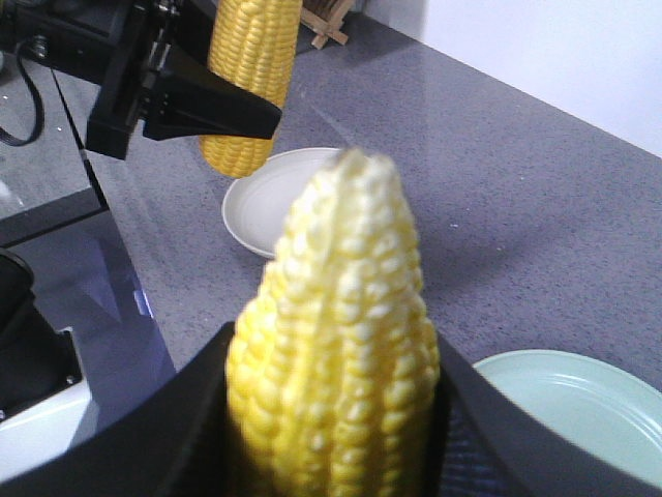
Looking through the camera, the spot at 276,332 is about 8.0 centimeters away.
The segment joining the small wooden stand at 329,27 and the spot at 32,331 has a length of 73.4 centimeters.
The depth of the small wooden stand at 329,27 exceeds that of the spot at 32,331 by 46.9 centimeters.
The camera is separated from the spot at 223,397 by 9.1 centimeters.
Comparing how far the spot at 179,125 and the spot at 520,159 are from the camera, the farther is the spot at 520,159.
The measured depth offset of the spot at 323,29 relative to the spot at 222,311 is 46.3 centimeters.
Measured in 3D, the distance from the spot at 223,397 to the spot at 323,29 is 97.3 centimeters.
